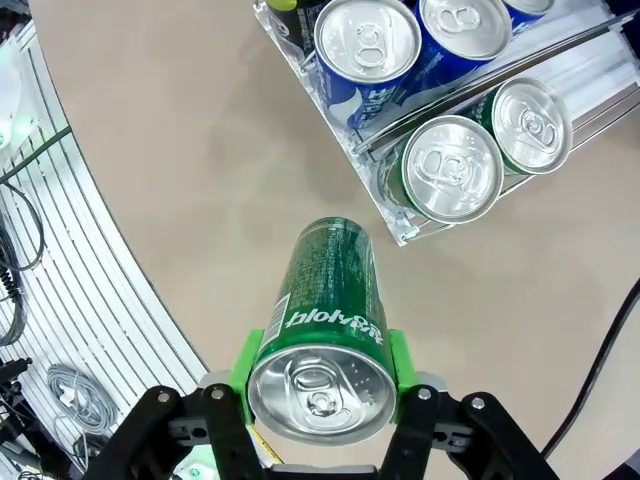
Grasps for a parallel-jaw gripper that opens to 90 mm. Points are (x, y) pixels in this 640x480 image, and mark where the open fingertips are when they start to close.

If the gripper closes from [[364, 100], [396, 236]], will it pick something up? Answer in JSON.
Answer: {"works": false, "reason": "slips"}

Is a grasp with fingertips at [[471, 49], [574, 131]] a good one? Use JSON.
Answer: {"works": false, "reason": "slips"}

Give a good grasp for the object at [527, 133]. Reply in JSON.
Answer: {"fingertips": [[434, 102], [496, 208]]}

